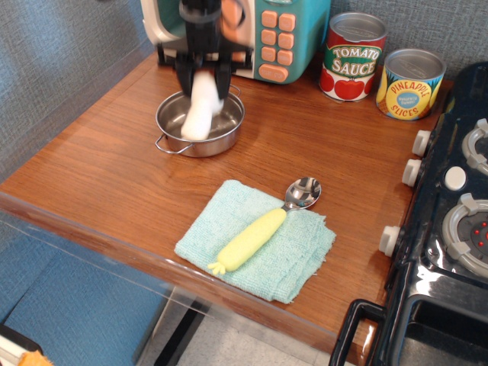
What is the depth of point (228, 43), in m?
0.474
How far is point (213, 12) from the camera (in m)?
0.430
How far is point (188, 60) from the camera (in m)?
0.486
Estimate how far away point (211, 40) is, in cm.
45.5
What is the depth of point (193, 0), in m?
0.421
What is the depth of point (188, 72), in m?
0.493
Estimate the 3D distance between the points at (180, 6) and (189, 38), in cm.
3.2
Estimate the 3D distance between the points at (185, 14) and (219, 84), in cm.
8.8
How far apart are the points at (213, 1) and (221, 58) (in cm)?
7.2
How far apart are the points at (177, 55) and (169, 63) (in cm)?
1.6
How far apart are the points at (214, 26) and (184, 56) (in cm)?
5.4
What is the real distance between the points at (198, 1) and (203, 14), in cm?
1.3
